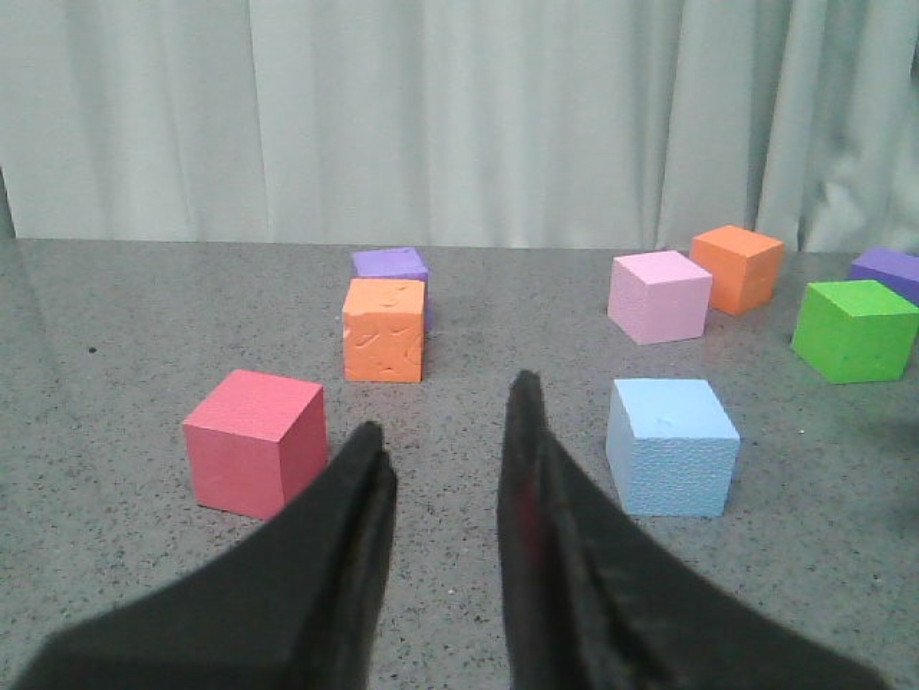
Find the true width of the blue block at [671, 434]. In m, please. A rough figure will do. Just about 0.09 metres.
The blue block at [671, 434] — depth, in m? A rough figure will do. Around 0.40 metres.
